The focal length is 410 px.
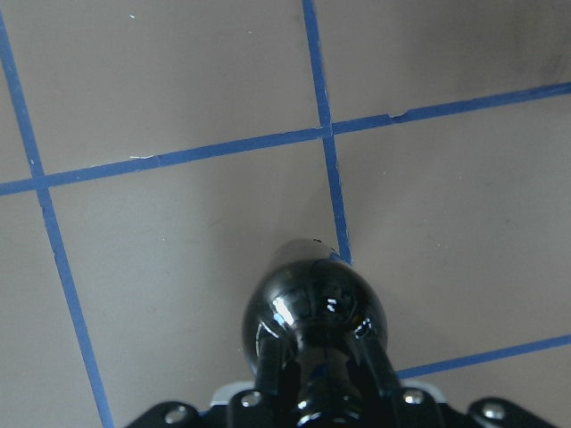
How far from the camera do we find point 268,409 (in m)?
0.11

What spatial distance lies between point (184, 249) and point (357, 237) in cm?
15.3

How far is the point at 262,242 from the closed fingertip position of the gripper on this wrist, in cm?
20.8

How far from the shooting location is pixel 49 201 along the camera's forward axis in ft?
1.12

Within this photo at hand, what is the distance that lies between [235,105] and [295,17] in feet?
0.28

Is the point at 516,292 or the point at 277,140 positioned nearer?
the point at 277,140

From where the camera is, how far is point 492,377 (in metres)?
0.40

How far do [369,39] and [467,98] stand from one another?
0.10 metres

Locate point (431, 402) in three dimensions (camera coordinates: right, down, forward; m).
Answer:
(0.038, 0.051, 0.111)

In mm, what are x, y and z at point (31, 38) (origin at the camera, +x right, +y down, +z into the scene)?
(-202, -137, 321)

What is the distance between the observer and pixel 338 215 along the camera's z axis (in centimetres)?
36.4

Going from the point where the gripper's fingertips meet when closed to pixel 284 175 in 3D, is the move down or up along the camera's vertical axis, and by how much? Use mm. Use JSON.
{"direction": "up", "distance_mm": 91}

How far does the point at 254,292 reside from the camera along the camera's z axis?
22.1cm

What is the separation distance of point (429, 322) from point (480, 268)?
6.9 centimetres

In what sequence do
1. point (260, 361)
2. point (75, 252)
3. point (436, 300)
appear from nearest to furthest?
point (260, 361), point (75, 252), point (436, 300)

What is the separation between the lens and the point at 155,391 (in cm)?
37.9

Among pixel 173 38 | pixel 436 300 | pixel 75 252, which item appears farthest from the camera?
pixel 436 300

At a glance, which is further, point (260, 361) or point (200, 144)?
point (200, 144)

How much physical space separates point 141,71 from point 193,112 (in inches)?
2.01

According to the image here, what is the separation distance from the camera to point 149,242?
355mm

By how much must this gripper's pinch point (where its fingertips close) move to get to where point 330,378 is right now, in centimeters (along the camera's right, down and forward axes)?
(0.2, -0.3, -2.3)

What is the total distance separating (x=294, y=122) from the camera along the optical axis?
13.67 inches

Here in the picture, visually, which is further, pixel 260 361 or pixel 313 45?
pixel 313 45

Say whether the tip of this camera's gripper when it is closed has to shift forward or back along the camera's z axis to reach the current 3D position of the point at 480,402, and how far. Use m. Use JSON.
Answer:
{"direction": "back", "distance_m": 0.050}

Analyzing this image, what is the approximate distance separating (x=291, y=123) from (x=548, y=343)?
328 millimetres

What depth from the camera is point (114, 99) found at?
13.12 inches

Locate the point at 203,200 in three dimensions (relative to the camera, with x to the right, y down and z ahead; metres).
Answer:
(-0.073, -0.011, 0.352)
